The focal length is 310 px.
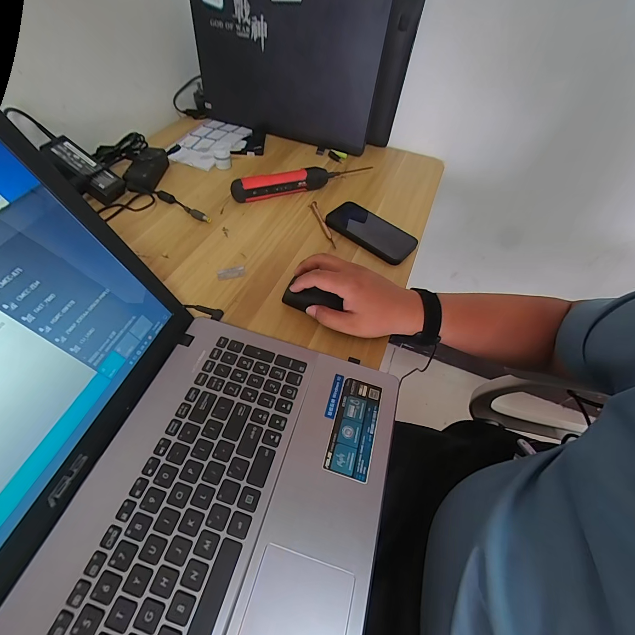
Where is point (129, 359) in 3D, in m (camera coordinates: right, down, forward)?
(-0.187, 0.042, 0.306)

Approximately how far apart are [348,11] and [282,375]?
0.574 m

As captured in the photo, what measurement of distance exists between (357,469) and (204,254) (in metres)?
0.358

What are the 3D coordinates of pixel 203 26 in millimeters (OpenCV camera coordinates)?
(-215, -548, 578)

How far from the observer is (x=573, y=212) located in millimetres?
651

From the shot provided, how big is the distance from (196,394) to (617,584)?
0.351 meters

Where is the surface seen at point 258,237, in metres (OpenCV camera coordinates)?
(-0.095, -0.128, 0.494)

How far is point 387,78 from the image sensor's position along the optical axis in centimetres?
62.8

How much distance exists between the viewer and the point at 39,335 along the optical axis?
241mm

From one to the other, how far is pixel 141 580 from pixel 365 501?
182 millimetres

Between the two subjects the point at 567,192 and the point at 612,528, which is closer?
the point at 612,528

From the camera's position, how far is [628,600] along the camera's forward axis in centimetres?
19.0

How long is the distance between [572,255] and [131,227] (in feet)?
3.046

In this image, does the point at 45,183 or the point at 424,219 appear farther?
the point at 424,219

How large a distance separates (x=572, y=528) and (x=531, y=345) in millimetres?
208

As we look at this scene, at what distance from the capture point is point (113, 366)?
0.960 feet

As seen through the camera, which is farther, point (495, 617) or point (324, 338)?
point (324, 338)

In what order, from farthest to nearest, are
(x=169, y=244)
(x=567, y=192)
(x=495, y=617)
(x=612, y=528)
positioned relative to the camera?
(x=567, y=192), (x=169, y=244), (x=495, y=617), (x=612, y=528)

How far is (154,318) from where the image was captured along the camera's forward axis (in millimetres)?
329

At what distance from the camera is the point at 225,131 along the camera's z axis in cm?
66.7

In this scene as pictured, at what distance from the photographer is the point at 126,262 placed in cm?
30.3

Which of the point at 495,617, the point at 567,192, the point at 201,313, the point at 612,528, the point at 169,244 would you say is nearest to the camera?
the point at 612,528

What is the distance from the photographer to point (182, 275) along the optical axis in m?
0.428
